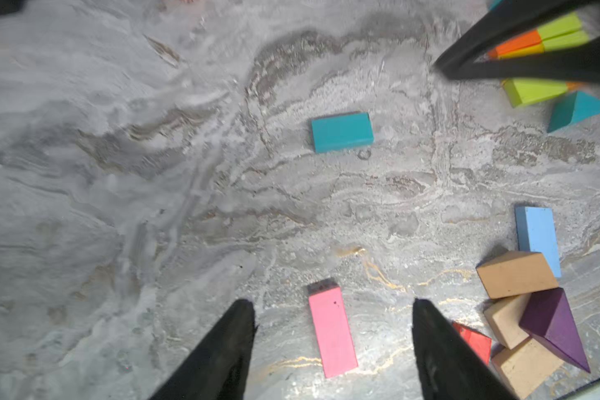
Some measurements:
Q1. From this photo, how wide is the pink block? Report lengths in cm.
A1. ~2.9 cm

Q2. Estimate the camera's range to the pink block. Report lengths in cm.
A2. ~23.5 cm

